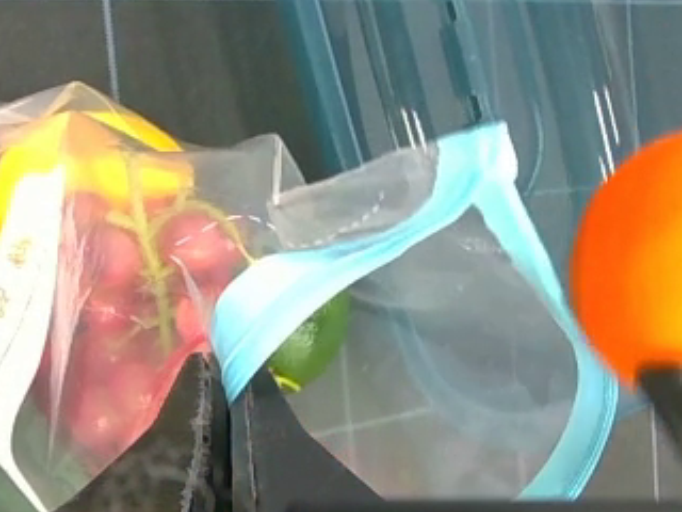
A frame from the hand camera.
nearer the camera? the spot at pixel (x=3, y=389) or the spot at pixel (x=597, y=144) The spot at pixel (x=3, y=389)
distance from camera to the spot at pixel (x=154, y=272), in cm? About 25.1cm
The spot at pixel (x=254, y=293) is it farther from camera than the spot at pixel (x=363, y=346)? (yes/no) No
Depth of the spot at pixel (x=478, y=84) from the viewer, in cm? About 46.8cm
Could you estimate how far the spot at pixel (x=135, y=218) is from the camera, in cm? About 25.5cm
